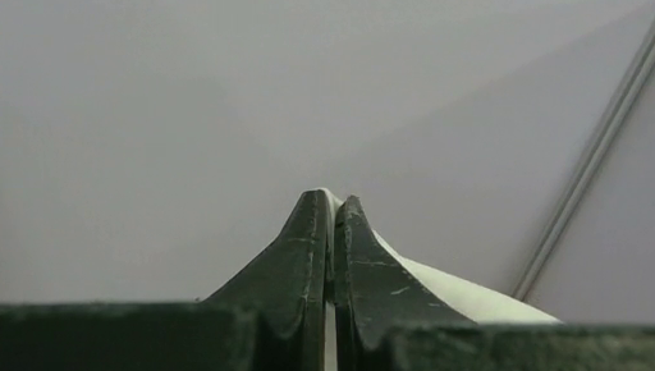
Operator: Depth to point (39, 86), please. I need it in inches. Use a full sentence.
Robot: The distance from the camera to point (39, 86) is 26.6 in.
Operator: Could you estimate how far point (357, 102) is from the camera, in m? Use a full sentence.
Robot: The camera is separated from point (357, 102) by 0.846 m.
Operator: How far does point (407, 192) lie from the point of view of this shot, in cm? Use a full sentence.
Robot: The camera sees point (407, 192) at a depth of 96.3 cm.
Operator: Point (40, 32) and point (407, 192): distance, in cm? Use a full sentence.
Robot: Measured point to point, point (40, 32) and point (407, 192) are 60.9 cm apart.
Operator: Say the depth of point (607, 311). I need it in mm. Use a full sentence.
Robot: Point (607, 311) lies at roughly 1020 mm from the camera.
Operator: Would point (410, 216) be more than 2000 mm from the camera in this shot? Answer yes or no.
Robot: no
